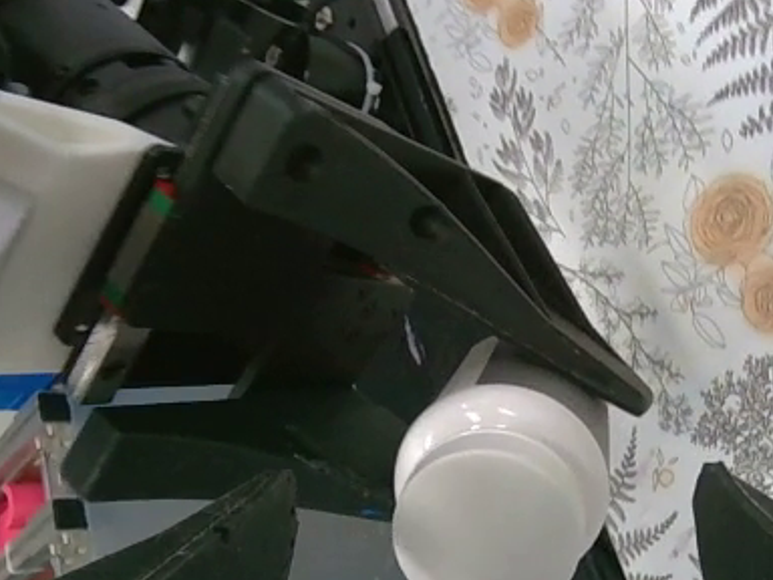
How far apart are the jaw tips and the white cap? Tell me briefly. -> Around 0.011m to the white cap.
